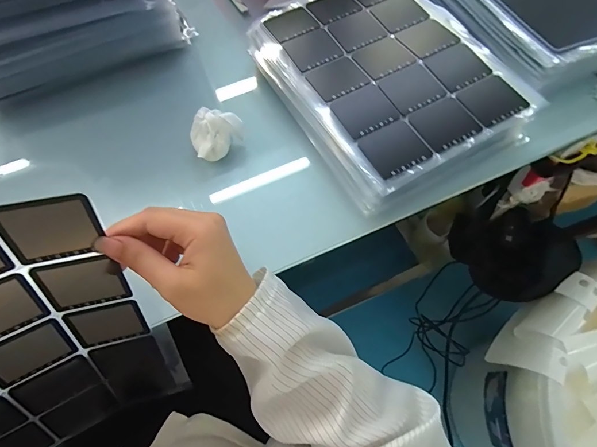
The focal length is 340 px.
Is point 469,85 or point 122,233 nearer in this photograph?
point 122,233

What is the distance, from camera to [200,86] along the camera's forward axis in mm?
540

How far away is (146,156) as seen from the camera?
553mm

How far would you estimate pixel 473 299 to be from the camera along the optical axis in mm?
631

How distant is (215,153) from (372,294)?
71.0cm

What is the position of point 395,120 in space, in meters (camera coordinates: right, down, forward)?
(0.096, -0.103, 0.340)

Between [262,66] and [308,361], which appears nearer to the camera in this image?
[308,361]

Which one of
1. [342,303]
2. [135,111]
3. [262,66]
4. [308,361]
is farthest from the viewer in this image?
[342,303]

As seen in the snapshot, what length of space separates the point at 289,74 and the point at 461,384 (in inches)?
36.36

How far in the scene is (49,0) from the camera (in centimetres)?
34.5

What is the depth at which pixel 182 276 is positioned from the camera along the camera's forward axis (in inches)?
8.97

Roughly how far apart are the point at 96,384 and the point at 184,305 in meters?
0.177

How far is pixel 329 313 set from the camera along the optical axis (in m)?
0.951

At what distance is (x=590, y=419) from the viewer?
0.557 m

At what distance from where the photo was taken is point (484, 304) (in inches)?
24.60

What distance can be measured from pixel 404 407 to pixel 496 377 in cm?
49.3

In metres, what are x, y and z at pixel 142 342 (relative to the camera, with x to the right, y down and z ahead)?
(-0.143, 0.109, 0.311)

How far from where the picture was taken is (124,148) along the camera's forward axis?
51.1cm

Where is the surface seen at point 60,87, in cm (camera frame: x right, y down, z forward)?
(-31.2, -17.8, 43.3)

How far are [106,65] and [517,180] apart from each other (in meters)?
0.643

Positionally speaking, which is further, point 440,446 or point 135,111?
point 135,111

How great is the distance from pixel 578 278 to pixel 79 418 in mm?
674

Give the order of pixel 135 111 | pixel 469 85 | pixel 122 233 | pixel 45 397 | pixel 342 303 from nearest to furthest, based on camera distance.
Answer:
pixel 122 233
pixel 45 397
pixel 469 85
pixel 135 111
pixel 342 303
